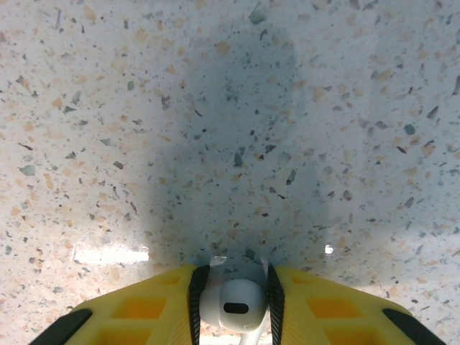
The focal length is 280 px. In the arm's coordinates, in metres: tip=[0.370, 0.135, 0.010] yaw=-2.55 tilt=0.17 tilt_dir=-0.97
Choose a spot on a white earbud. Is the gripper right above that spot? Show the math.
White earbud: pixel (233, 305)
Going straight down, the gripper lands at: (235, 279)
Error right in the image ≈ -0.001 m
Error up in the image ≈ -0.001 m
Image right, in the arm's axes = (cos(yaw), sin(yaw)) = (cos(-2.55), sin(-2.55)) = (-0.830, -0.558)
Image up, in the arm's axes = (-sin(yaw), cos(yaw)) = (0.558, -0.830)
Move = error right × image right + error up × image up = -0.001 × (-0.830, -0.558) + (-0.001) × (0.558, -0.830) = (0.000, 0.001) m
Target = tip + move = (0.370, 0.135) + (0.000, 0.001) = (0.370, 0.136) m
Distance to move = √(0.000² + 0.001²) = 0.001 m
Lined up (within 0.02 m)? 0.001 < 0.02, so yes
